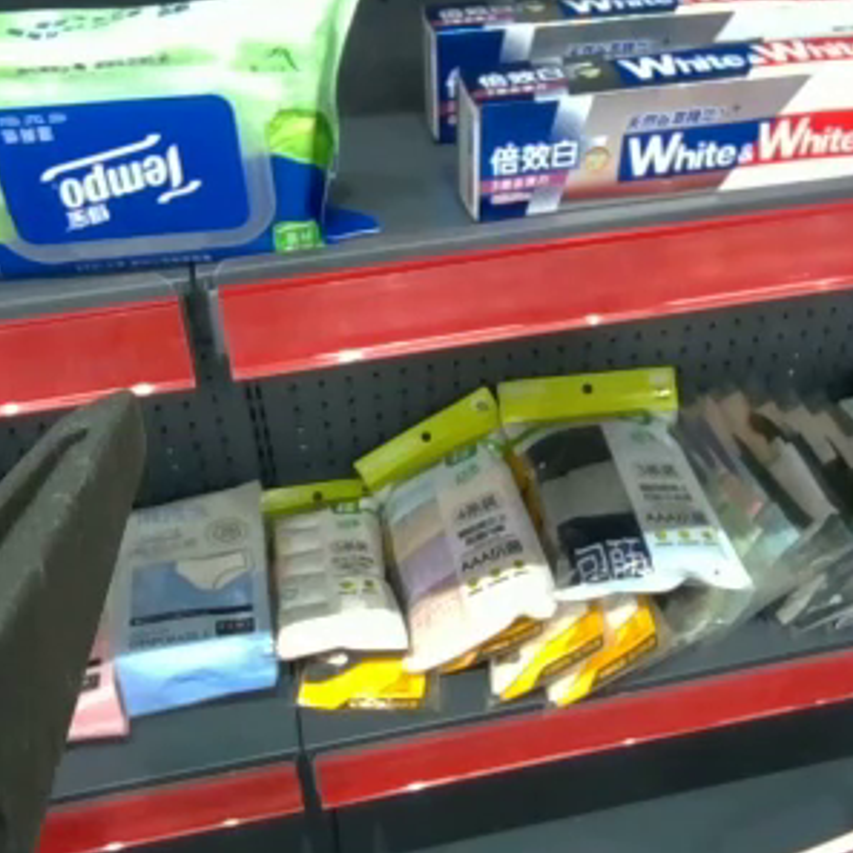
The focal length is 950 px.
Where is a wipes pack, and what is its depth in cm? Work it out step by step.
Location: (101, 127)
Edge pixels: (91, 11), (101, 269)
Span in the image = √((101 - 91)² + (269 - 11)²) = 258 px
Actual span ≈ 10.1 cm
Distance from the camera = focal length · actual span / span in the image = 950 · 10.1 / 258 = 37.2 cm
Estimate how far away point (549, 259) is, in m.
0.423
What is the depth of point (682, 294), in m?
0.435
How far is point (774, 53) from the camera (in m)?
0.421
